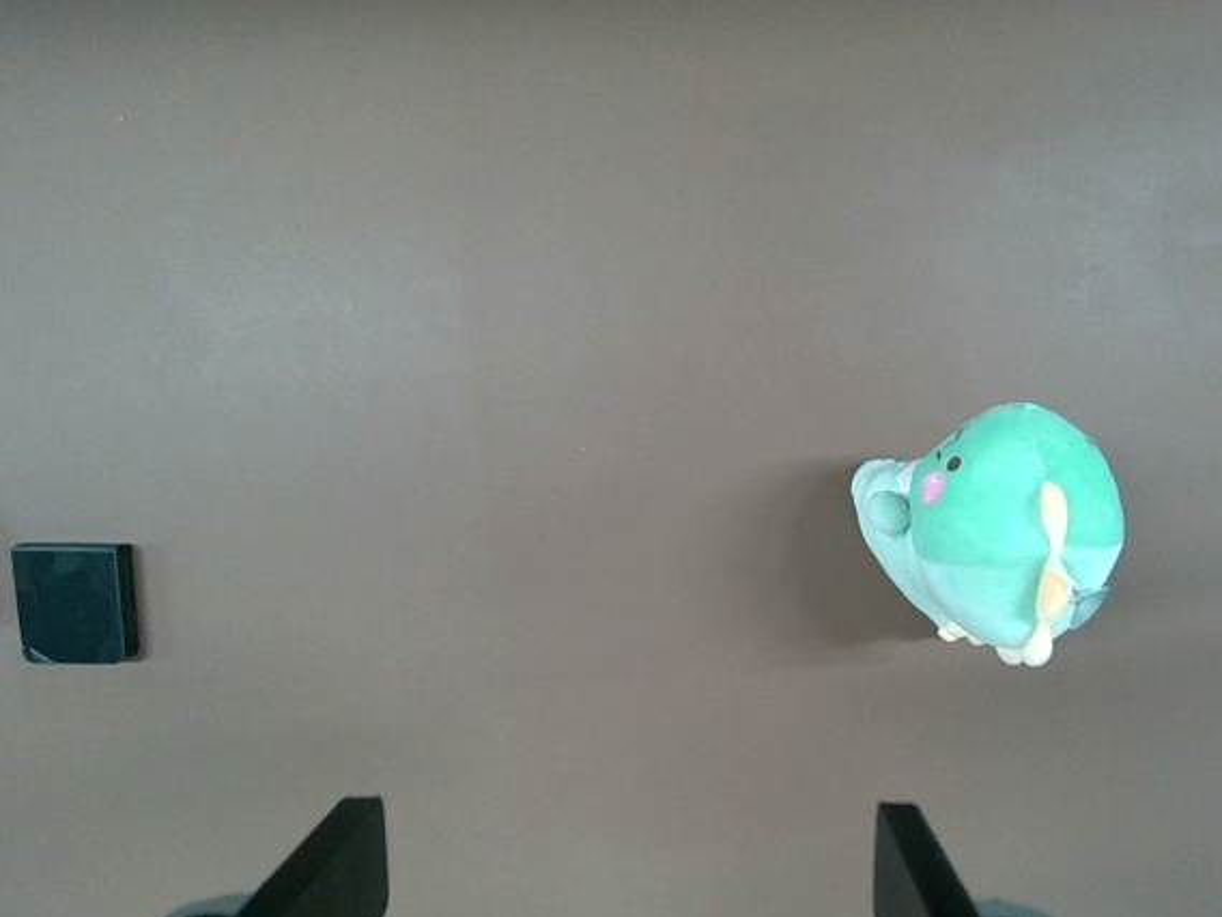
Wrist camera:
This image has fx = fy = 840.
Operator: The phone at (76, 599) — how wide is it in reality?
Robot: 7.8 cm.
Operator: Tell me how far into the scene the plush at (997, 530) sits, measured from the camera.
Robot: 40.1 cm.
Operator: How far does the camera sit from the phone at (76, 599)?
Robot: 57.2 cm.
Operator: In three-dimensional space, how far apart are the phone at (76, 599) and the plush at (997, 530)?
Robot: 60.2 cm.
